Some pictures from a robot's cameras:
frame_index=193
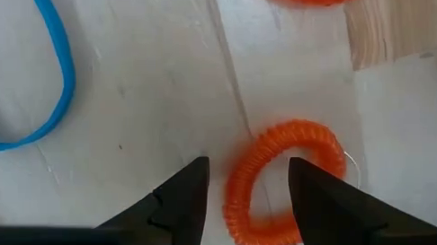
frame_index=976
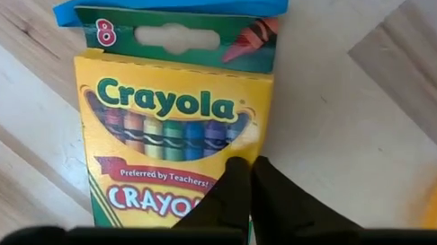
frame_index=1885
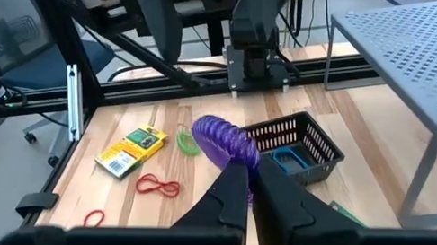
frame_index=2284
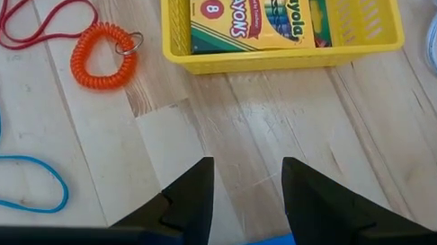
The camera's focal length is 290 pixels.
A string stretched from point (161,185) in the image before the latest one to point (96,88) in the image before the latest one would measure 30.5 centimeters.
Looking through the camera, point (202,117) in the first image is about 9.9 centimeters away.
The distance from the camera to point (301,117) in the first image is 10.5 centimeters.
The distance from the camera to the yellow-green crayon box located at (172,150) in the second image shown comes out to 9.7 centimeters.
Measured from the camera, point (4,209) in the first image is 9.8 centimeters away.
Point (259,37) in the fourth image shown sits 22.6 centimeters from the camera.
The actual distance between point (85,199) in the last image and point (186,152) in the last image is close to 7.9 centimeters.
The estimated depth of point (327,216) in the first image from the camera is 7.4 centimeters.
